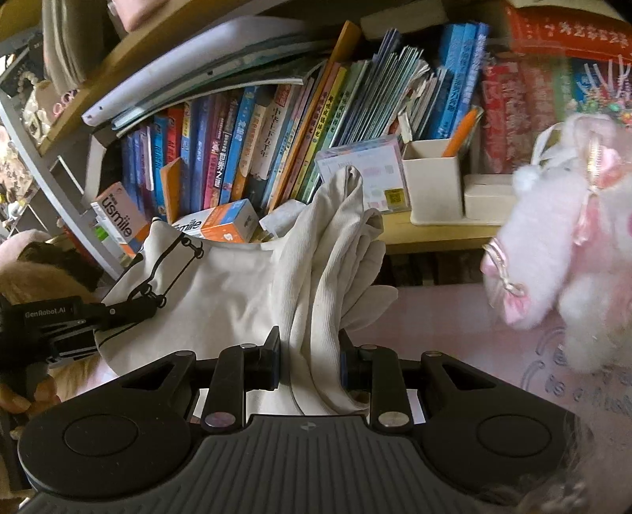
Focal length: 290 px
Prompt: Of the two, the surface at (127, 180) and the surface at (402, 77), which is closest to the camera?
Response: The surface at (402, 77).

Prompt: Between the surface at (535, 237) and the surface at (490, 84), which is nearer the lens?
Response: The surface at (535, 237).

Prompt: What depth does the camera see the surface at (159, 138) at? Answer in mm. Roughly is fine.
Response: ~348 mm.

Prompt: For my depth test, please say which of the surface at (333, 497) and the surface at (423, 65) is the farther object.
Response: The surface at (423, 65).

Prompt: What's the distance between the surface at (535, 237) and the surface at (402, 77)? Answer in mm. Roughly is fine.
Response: ~182 mm.

